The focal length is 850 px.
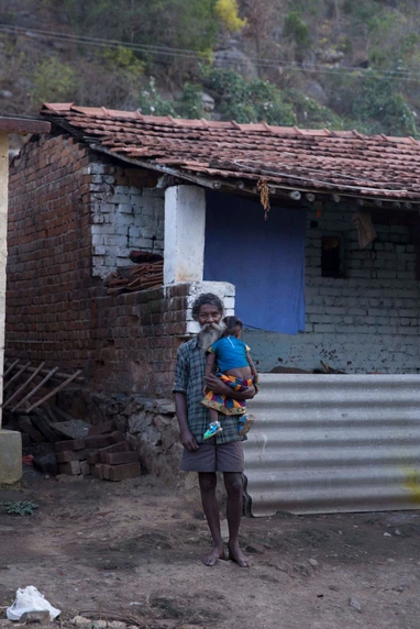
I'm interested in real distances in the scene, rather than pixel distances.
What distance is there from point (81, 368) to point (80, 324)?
1.63 feet

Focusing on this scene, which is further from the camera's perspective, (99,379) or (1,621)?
(99,379)

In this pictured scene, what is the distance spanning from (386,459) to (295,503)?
96cm

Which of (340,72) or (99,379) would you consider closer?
(99,379)

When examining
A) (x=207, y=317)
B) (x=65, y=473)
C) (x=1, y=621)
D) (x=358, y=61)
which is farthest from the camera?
(x=358, y=61)

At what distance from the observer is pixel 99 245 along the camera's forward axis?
913 cm

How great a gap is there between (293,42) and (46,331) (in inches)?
749

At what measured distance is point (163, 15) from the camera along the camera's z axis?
77.8ft

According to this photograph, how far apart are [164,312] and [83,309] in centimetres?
210

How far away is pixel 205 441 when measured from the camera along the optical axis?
5228 millimetres

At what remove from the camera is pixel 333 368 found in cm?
1027

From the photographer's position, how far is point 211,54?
24832 millimetres

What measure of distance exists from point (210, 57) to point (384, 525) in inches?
793

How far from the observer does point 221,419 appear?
5.24 meters

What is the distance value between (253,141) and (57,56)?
16.1 metres

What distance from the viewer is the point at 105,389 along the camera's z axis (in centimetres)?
910

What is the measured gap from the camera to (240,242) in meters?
8.67

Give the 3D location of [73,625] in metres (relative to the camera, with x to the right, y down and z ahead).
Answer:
(-0.65, 1.47, 4.02)

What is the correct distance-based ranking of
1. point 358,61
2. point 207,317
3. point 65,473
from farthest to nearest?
1. point 358,61
2. point 65,473
3. point 207,317

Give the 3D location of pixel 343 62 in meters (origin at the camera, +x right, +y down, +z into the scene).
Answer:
(4.48, -8.46, 28.60)

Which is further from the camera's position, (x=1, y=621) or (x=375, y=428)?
(x=375, y=428)

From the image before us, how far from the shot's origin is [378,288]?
10.5 meters

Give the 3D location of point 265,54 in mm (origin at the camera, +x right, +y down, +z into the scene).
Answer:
(1723, -8067, 26447)
